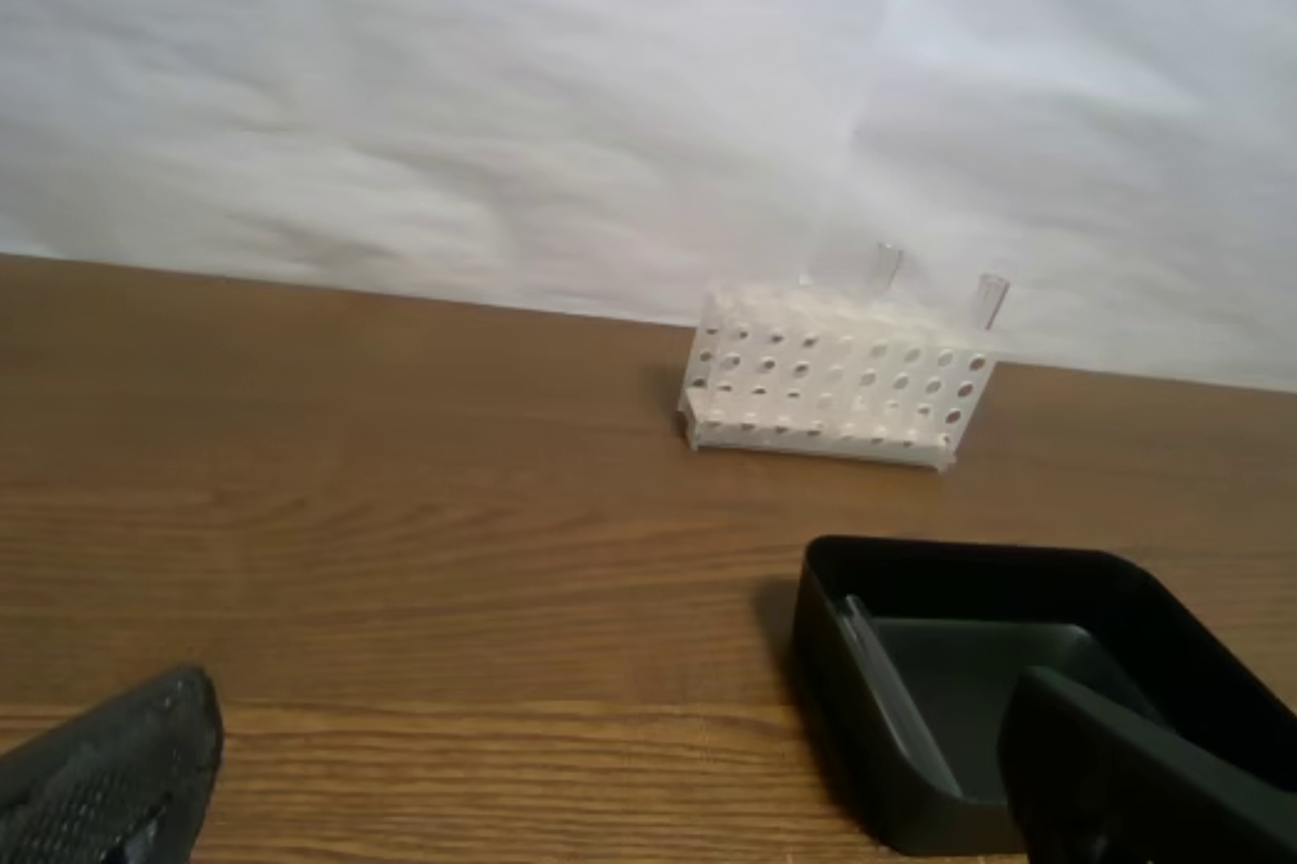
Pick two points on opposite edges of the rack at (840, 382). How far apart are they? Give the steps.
Real size ≈ 18.6 cm
Edges: (694, 338), (992, 366)
Size in pixels = √((992 − 694)² + (366 − 338)²) = 299 px
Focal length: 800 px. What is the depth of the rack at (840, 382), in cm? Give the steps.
Depth = focal length × real size ÷ size in pixels = 800 × 18.6 ÷ 299 = 49.8 cm
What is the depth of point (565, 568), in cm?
38.4
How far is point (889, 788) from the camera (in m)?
0.278
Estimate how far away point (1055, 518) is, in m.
0.504
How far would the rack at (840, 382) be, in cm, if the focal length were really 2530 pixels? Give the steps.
Depth = focal length × real size ÷ size in pixels = 2530 × 18.6 ÷ 299 = 157.4 cm
